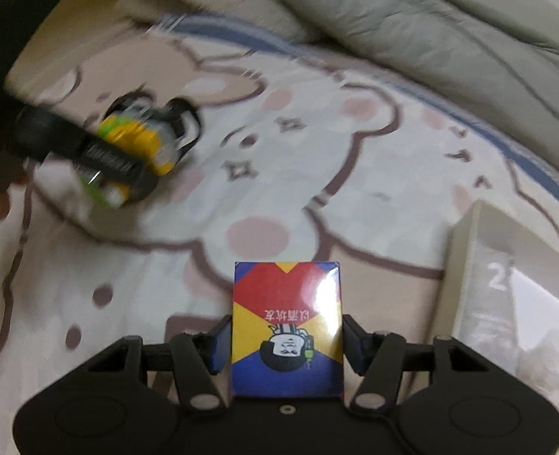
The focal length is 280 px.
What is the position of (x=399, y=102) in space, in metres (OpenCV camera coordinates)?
(0.158, -0.170, 0.328)

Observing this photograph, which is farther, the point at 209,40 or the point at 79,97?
the point at 209,40

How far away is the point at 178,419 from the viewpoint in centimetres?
4.5

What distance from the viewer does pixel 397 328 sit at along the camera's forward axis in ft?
0.616

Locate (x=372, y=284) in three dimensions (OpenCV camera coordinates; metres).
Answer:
(0.072, 0.044, 0.208)

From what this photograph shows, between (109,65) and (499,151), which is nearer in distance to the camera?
(499,151)

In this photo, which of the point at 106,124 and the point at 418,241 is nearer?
the point at 106,124

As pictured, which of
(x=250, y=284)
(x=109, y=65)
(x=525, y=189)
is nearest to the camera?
(x=250, y=284)

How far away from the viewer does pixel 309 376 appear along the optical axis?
0.111 metres

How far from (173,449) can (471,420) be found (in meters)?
0.060

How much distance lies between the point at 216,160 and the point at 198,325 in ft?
0.555

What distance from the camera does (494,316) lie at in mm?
171

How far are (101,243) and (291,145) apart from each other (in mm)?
213

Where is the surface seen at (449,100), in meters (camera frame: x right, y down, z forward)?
(0.327, -0.257, 0.438)

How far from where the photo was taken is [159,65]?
38.4cm

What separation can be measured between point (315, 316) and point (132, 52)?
0.537 meters

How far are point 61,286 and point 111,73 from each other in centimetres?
36.8

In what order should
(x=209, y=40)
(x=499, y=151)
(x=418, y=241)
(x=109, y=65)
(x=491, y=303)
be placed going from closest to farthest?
(x=491, y=303) → (x=418, y=241) → (x=499, y=151) → (x=109, y=65) → (x=209, y=40)

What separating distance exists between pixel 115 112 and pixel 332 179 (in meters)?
0.212

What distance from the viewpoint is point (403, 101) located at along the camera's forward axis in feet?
1.080

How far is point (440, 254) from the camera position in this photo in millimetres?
228

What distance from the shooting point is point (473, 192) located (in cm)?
27.3

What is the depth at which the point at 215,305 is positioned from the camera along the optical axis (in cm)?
18.9
